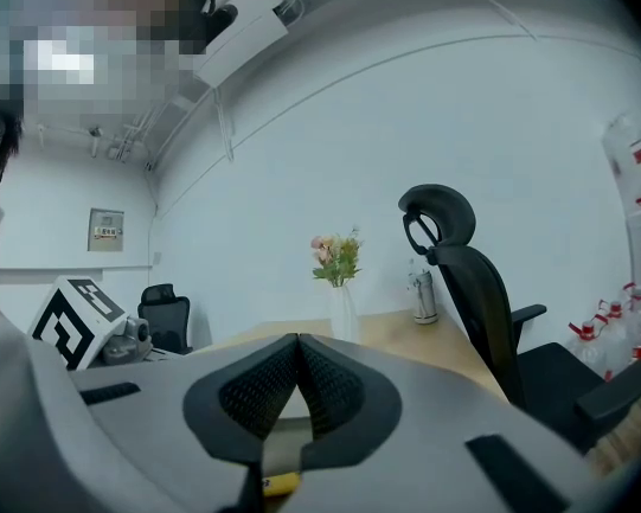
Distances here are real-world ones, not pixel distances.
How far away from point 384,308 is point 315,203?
2.110ft

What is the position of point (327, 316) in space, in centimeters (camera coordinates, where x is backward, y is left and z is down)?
(-93.3, -4.1, 32.3)

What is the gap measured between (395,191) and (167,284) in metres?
1.788

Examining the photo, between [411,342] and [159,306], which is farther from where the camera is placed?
[159,306]

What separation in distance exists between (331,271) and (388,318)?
0.450 meters

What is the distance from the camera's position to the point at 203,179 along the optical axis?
139.2 centimetres

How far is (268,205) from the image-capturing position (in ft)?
3.530

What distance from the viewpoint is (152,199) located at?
1.839 metres

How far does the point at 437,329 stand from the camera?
0.497 metres

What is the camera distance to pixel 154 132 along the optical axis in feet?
4.698

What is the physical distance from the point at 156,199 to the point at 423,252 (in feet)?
10.111

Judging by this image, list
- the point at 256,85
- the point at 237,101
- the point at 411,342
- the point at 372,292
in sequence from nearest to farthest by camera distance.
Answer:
the point at 411,342
the point at 372,292
the point at 256,85
the point at 237,101

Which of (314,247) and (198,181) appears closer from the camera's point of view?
(314,247)

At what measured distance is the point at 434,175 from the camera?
709 millimetres

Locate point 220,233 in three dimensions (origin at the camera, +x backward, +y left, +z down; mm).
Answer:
(-1273, 784, -175)

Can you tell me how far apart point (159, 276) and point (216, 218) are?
56.89 inches

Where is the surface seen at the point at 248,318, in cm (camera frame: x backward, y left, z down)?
(-117.0, 50.5, 44.3)

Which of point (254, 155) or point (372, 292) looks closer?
point (372, 292)

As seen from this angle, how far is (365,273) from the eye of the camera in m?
0.853

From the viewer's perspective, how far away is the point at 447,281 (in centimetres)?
60.4

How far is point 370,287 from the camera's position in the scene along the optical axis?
84.5 centimetres

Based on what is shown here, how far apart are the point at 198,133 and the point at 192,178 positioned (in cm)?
55.6

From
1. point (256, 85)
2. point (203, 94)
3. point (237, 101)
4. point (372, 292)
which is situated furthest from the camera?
point (203, 94)
